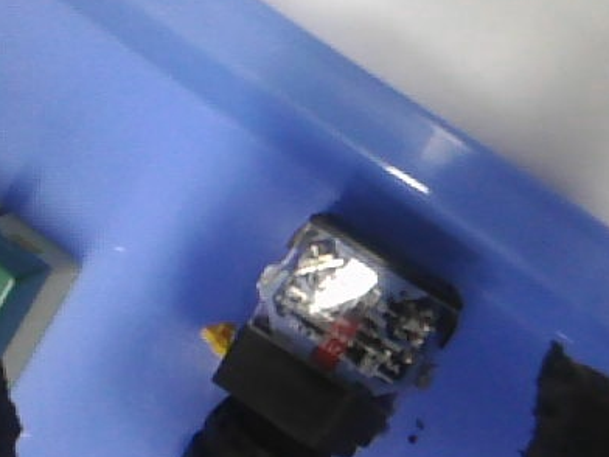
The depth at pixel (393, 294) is 14.4 centimetres.
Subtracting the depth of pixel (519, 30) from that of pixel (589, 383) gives -7.6 centimetres.
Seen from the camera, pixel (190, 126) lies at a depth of 18.0 centimetres.
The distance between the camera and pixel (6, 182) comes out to 18.7 centimetres.
